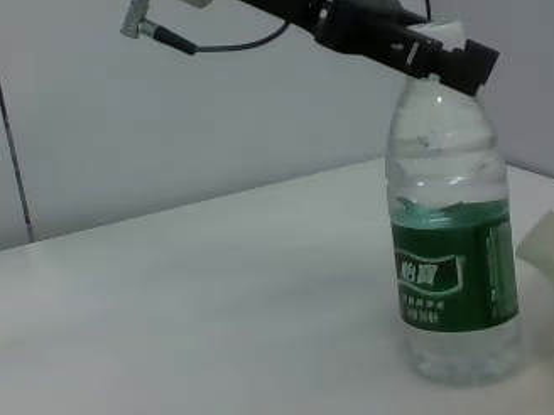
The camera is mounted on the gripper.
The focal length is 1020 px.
The spot at pixel 48,70 and the bottle near 455,262 sit about 46.1 centimeters from each other.
The vector from the spot at pixel 108,255 to the spot at pixel 7,73 has a length of 17.3 centimeters.
From where the picture was taken, the spot at pixel 335,392 is about 53.0 centimeters away.
Of the spot at pixel 7,73 and the bottle near 455,262, the one with the larger depth is the spot at pixel 7,73.
Measured point to point, the spot at pixel 335,392 and the spot at pixel 117,149 are 40.8 centimeters apart.
The estimated depth of the spot at pixel 421,90 from the camera is 48.9 centimeters.
The direct distance between the spot at pixel 541,112 and the spot at pixel 421,90 works out to 37.1 centimeters.
From where the picture was taken, the spot at pixel 48,70 is about 83.4 centimeters away.
